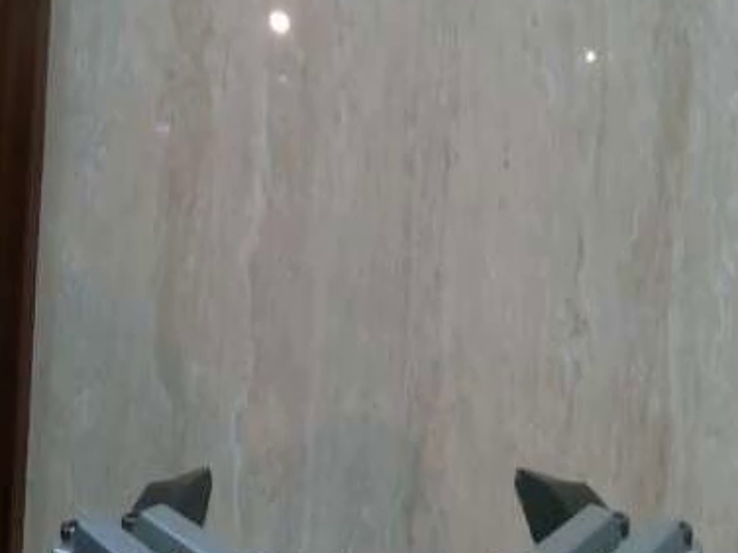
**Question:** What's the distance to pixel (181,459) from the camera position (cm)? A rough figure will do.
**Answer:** About 41 centimeters

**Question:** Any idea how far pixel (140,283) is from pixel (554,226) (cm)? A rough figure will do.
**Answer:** About 28 centimeters

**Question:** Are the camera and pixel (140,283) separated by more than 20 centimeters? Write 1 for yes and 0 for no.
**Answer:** 1

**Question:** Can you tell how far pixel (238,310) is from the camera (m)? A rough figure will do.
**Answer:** About 0.42 meters

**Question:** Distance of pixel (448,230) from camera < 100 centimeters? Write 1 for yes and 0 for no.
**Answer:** 1

